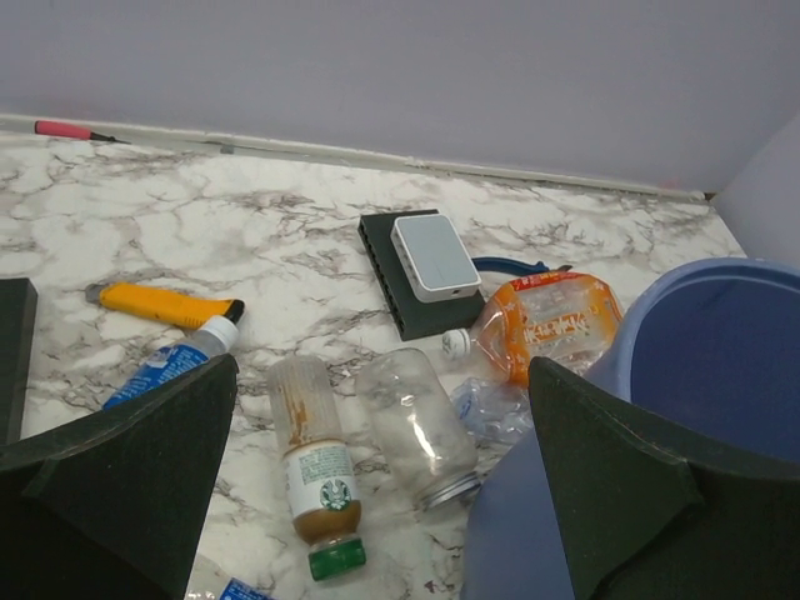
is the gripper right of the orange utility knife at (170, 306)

Yes

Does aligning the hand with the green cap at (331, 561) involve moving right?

No

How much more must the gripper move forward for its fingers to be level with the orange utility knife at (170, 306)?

20.6 centimeters

